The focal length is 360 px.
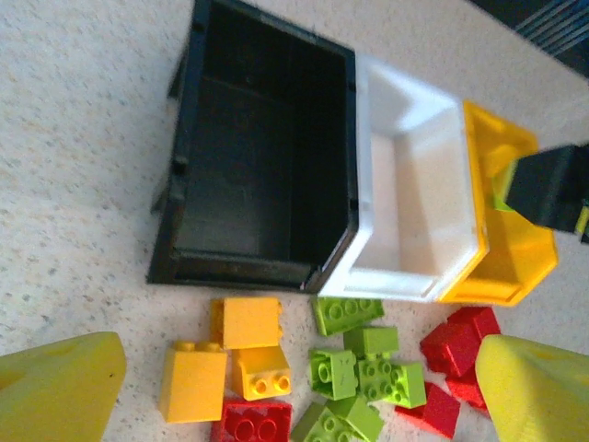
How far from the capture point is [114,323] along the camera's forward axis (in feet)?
0.732

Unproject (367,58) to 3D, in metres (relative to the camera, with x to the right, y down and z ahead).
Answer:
(0.057, -0.125, 0.275)

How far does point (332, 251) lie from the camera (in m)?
0.237

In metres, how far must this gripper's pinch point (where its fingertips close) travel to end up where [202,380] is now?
0.143

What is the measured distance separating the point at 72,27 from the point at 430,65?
15.20 inches

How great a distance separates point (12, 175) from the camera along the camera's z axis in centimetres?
21.4

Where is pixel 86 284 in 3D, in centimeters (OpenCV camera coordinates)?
(-12.9, 4.0, 22.0)

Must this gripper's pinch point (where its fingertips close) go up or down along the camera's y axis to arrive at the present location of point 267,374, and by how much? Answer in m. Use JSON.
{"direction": "down", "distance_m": 0.066}

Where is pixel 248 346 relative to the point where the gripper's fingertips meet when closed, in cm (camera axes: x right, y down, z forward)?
(-3.0, 4.7, 13.6)

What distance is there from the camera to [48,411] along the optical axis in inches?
2.64

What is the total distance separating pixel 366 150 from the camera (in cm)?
25.1

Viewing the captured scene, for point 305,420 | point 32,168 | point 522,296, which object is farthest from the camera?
point 522,296

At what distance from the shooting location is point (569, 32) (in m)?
0.583

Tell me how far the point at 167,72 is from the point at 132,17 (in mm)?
48

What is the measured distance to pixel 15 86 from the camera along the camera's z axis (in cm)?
22.6

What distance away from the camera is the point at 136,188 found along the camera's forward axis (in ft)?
0.811

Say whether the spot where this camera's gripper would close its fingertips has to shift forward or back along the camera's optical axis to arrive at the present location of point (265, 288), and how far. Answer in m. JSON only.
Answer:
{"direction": "forward", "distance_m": 0.152}

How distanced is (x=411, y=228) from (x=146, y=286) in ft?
0.762

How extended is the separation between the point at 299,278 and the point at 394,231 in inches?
5.47

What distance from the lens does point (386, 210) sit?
1.146 feet

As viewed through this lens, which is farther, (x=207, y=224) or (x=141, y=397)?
(x=207, y=224)

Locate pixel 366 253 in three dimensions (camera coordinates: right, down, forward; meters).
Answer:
(0.066, 0.030, 0.326)

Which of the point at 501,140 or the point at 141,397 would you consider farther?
the point at 501,140

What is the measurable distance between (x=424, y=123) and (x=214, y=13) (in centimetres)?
21.1

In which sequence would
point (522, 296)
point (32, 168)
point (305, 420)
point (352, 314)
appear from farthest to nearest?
point (522, 296) > point (352, 314) > point (305, 420) > point (32, 168)

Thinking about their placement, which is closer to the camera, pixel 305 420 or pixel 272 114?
pixel 305 420
